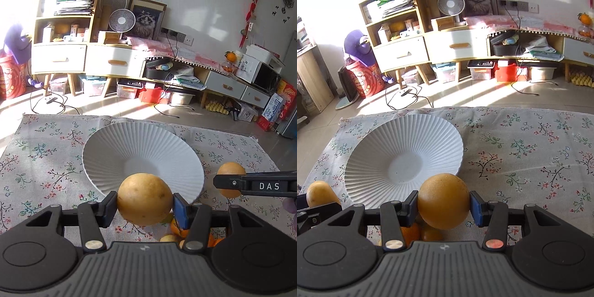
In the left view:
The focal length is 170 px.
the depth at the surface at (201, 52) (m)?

1.040 m

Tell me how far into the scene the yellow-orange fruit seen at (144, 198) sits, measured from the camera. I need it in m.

0.107 m

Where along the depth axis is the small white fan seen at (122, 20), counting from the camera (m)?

0.710 m

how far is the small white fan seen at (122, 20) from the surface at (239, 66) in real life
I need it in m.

0.940 m

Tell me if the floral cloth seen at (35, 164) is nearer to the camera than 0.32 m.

yes

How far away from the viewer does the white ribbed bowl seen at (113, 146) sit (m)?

0.246 m

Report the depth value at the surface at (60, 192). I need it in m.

0.180 m

